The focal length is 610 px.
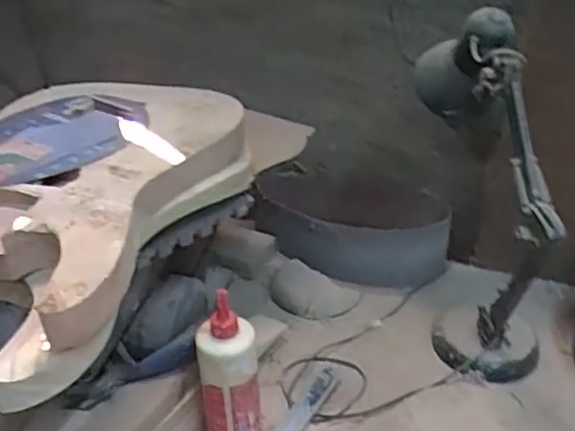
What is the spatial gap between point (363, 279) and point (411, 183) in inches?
9.55

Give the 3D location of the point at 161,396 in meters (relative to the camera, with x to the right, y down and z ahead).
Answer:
(-0.140, 0.202, 0.680)

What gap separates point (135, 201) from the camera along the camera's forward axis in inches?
23.69

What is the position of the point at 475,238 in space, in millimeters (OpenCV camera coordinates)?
(317, 39, 1041)

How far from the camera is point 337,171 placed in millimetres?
1160

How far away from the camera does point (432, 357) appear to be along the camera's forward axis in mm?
867

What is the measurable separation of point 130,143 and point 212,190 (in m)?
0.10

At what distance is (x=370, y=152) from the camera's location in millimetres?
1113

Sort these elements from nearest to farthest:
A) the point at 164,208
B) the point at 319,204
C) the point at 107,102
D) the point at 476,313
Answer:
the point at 164,208
the point at 107,102
the point at 476,313
the point at 319,204

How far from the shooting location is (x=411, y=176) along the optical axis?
1.16 meters

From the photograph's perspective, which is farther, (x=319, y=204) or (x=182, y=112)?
(x=319, y=204)

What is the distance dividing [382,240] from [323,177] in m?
0.24

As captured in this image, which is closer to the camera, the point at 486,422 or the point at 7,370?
the point at 7,370

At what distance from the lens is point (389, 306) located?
0.97 meters

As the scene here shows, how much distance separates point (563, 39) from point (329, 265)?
483 millimetres

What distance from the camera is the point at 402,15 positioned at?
1.06 metres

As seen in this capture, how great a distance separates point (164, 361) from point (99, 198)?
237 millimetres

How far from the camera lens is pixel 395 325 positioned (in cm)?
93.4

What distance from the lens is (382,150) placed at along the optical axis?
110.8 cm

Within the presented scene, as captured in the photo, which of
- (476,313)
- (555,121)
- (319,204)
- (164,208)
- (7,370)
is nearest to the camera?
(7,370)

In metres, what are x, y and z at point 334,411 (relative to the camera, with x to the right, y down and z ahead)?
(0.061, 0.255, 0.803)

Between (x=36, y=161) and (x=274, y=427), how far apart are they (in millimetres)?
434
